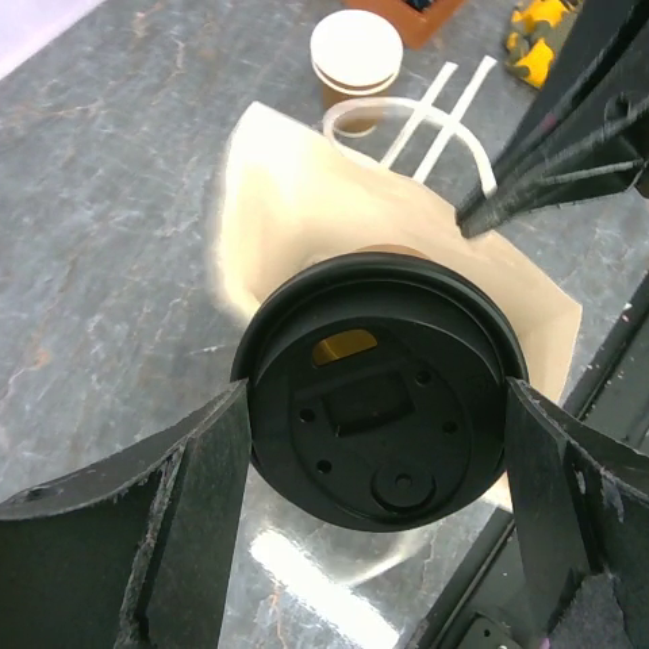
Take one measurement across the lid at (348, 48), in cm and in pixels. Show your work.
Physical size ≈ 8.9 cm
Edges: (311, 48), (402, 48)
Size in the image = 402 - 311 = 91 px
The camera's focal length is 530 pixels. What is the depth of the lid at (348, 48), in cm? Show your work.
Depth = focal length * physical size / size in the image = 530 * 8.9 / 91 = 51.8 cm
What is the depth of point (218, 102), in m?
0.60
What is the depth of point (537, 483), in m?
0.11
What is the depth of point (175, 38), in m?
0.62
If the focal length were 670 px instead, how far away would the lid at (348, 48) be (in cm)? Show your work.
Depth = focal length * physical size / size in the image = 670 * 8.9 / 91 = 65.5 cm
